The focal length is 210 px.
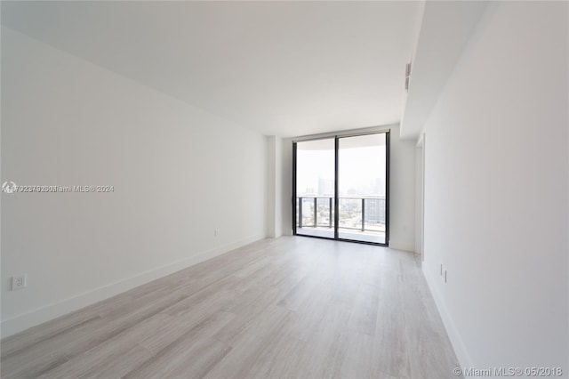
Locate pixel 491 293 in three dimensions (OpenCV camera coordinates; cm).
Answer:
(108, 54, 111)

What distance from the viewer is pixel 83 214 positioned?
2188 mm

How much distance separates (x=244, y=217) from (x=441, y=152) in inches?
142

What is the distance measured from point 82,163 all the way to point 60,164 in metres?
0.16

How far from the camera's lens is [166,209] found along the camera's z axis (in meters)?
3.03

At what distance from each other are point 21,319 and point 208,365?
5.73 ft

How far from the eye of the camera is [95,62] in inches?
87.6

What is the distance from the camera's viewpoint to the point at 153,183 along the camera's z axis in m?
2.86

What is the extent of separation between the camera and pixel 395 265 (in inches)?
133

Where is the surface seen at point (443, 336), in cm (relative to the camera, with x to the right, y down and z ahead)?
(129, 120, 173)

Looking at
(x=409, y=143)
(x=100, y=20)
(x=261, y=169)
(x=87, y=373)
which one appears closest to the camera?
(x=87, y=373)

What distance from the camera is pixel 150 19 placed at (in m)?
1.65

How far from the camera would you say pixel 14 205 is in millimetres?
1789

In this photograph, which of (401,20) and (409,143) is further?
(409,143)

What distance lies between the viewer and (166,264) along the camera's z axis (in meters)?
3.00

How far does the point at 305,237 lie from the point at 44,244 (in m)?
4.28

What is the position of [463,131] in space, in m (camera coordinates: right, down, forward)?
(1.28, -0.42, 1.52)

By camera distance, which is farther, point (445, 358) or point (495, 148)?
point (445, 358)

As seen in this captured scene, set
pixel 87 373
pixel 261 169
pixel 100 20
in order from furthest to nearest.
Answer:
1. pixel 261 169
2. pixel 100 20
3. pixel 87 373

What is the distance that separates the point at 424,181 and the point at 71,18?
13.9ft

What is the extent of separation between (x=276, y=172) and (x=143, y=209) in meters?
3.06

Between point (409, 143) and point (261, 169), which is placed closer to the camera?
point (409, 143)

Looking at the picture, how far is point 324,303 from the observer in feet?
7.34
